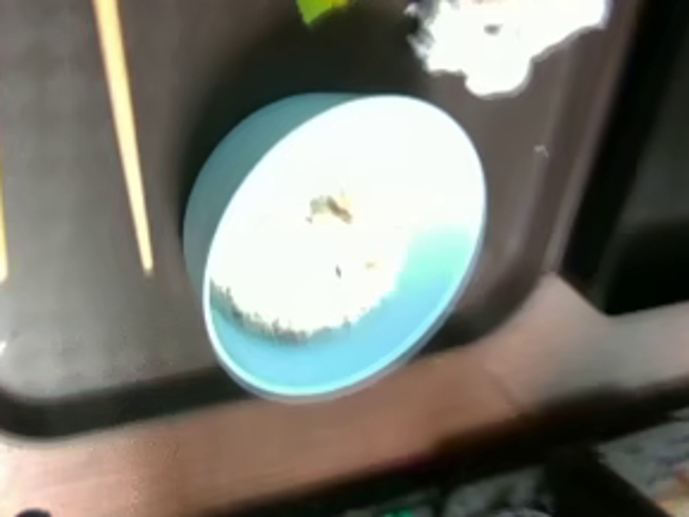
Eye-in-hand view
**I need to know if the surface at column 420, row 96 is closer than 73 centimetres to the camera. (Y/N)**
Y.

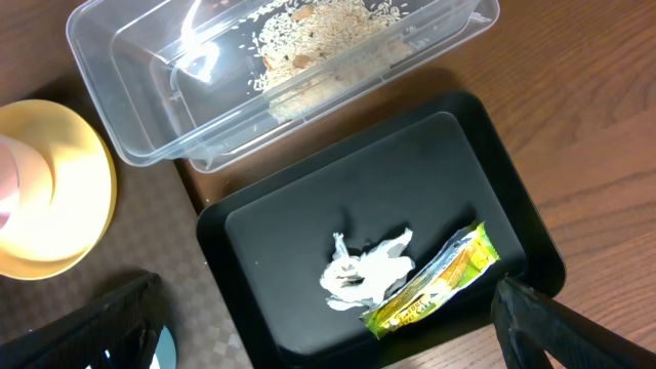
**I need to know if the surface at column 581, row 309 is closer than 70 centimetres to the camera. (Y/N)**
Y.

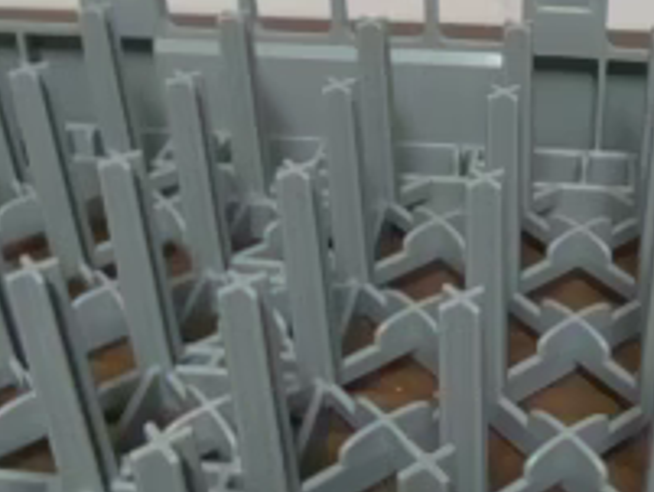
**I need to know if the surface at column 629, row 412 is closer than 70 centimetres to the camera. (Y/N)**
Y.

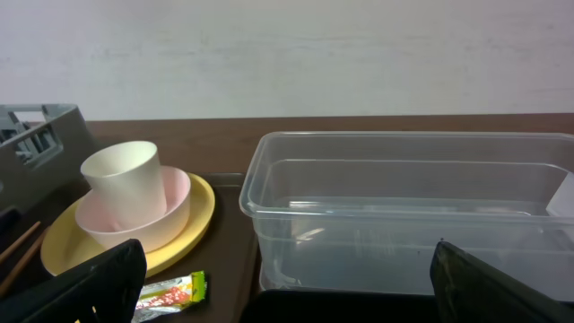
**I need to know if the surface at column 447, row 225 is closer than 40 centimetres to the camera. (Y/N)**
Y.

